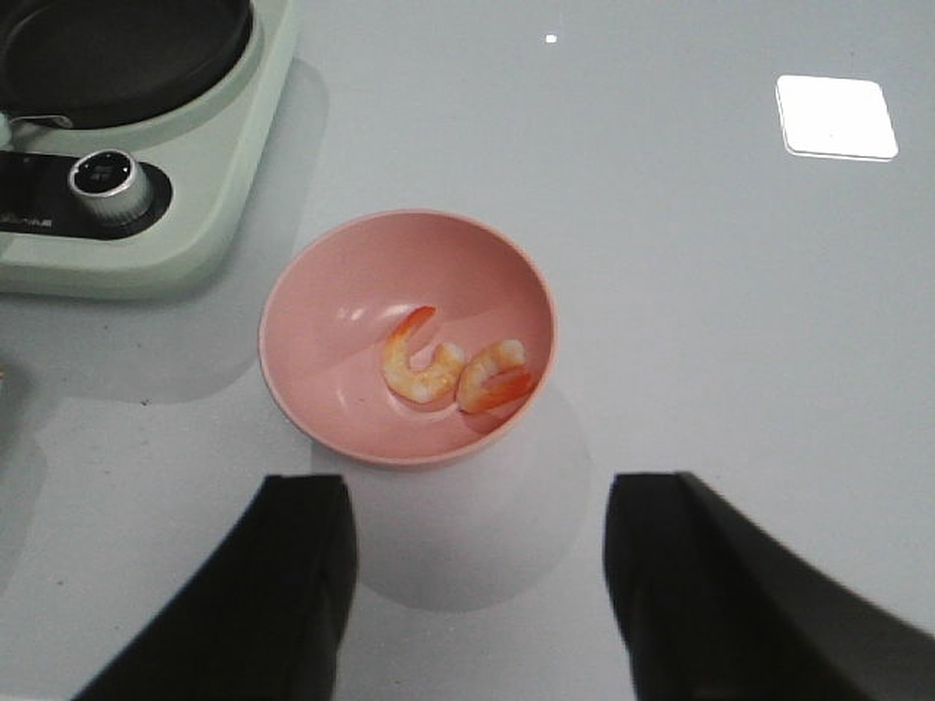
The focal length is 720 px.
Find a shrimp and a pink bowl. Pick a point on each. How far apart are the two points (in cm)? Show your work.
Shrimp: at (482, 393), depth ≈ 35.5 cm
Pink bowl: at (336, 303), depth ≈ 36.6 cm
Difference across the image ≈ 8.7 cm
Depth difference = 36.6 - 35.5 = 1.1 cm
Total distance = sqrt(difference across the image^2 + depth difference^2) = sqrt(8.7^2 + 1.1^2) = 8.8 cm
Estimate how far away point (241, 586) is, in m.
0.086
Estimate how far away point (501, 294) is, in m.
0.364
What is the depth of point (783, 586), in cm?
8.1
